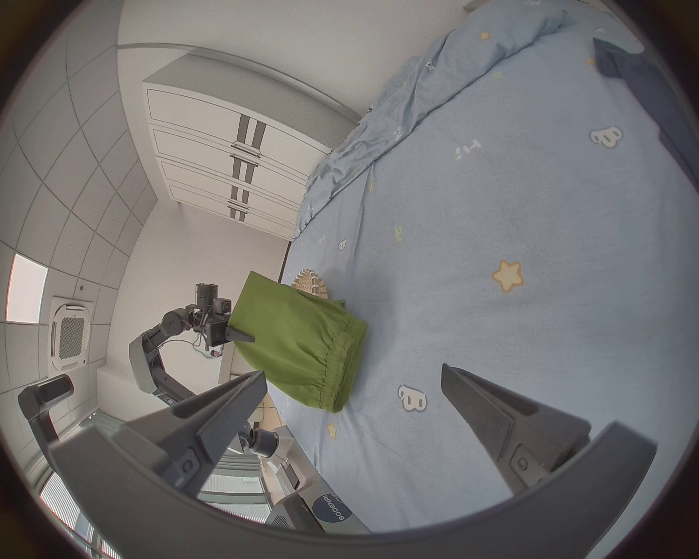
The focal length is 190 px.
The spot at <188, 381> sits 234 cm from the camera.
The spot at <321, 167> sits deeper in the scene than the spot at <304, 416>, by 57 cm.
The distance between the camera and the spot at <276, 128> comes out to 97 cm.
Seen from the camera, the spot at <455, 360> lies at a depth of 20 cm.
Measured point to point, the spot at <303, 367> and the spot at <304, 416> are 27 cm apart.
